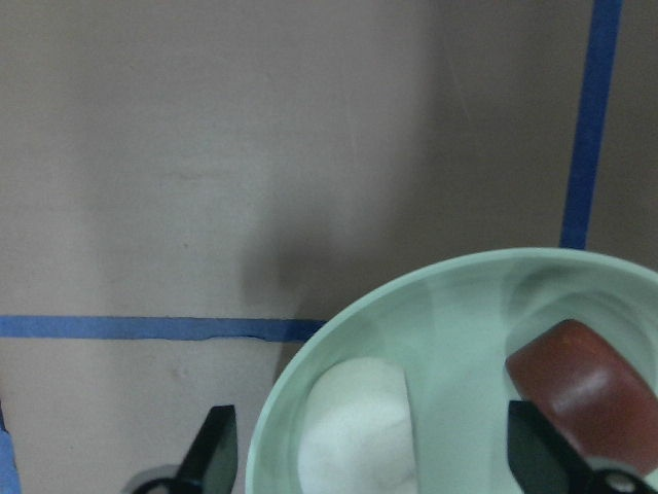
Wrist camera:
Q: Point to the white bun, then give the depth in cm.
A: (355, 432), 15.7cm
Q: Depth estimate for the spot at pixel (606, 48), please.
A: About 16.3cm
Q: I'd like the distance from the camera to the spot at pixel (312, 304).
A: About 19.0cm
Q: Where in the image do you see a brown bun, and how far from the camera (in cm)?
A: (581, 386), 16.1cm
